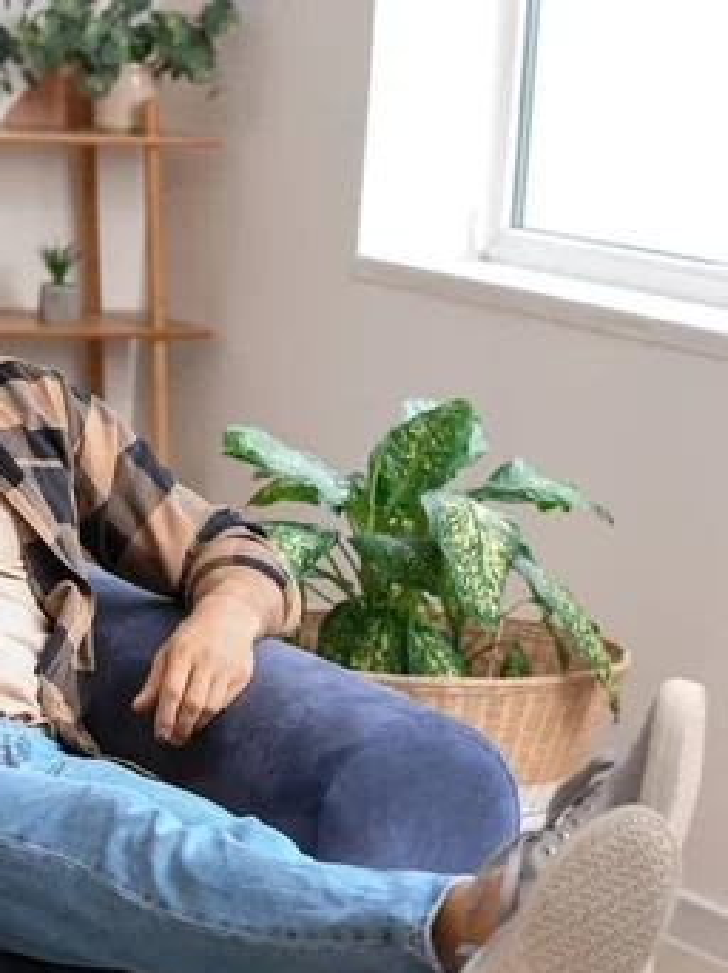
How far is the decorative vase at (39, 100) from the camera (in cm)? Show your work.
Edges: (1, 121), (88, 121)
Physical span ≈ 16.7 cm
Span in pixels = 88 - 1 = 87 px
Focal length ≈ 3670 px
Depth = focal length · physical span / span in pixels = 3670 · 16.7 / 87 = 704.5 cm
